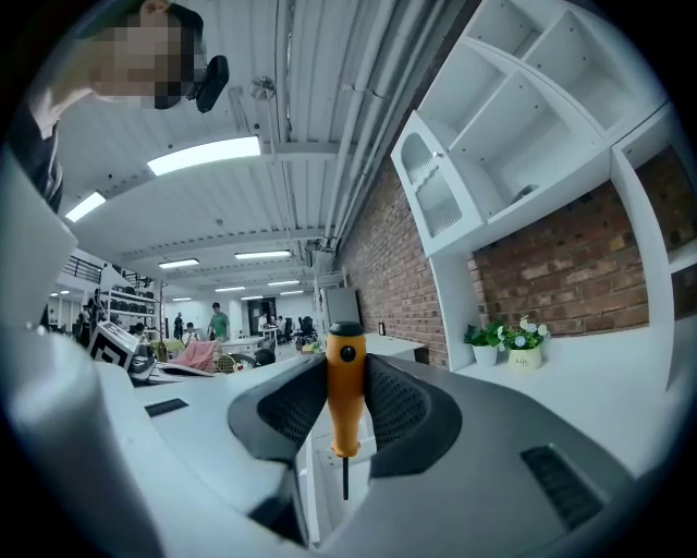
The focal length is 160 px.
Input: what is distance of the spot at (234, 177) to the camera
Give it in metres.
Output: 1.68 metres
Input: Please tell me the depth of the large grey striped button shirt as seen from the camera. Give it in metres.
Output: Large grey striped button shirt not visible
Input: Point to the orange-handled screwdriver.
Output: (344, 381)
